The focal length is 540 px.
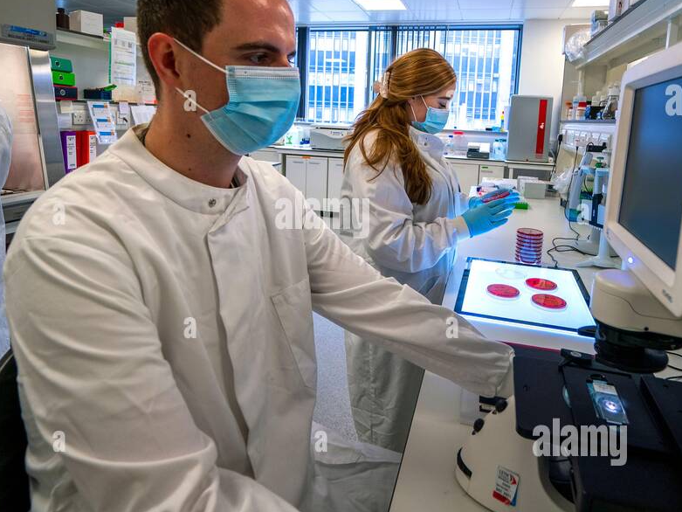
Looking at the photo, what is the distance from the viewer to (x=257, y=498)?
68 centimetres

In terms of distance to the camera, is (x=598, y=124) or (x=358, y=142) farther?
(x=598, y=124)

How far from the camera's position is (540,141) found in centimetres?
517

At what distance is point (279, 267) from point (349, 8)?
6.56 meters

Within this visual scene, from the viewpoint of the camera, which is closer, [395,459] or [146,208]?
[146,208]

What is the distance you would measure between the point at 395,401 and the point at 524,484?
1.09 m

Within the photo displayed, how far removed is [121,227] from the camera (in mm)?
774

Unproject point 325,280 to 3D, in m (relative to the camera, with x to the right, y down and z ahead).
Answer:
(-0.04, 0.05, 1.17)

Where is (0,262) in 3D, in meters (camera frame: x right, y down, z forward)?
(-1.29, 0.03, 2.00)

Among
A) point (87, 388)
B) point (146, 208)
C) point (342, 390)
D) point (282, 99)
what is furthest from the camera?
point (342, 390)

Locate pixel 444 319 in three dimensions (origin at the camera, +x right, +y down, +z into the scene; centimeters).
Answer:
(20, 12, 105)

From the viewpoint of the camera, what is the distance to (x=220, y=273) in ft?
2.93

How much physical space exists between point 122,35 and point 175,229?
93.8 inches

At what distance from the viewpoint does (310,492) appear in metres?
1.01

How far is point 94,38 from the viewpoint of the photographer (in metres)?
3.32

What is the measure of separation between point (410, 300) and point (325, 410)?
1591 mm

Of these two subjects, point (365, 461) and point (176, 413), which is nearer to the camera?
point (176, 413)

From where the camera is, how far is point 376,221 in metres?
1.71

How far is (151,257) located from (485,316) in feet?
3.13

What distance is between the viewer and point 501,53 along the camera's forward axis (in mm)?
7813

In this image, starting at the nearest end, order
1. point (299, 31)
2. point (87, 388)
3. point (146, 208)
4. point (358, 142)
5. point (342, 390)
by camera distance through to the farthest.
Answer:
point (87, 388) < point (146, 208) < point (358, 142) < point (342, 390) < point (299, 31)

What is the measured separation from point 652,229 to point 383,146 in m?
1.11

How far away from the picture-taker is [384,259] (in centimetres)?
174
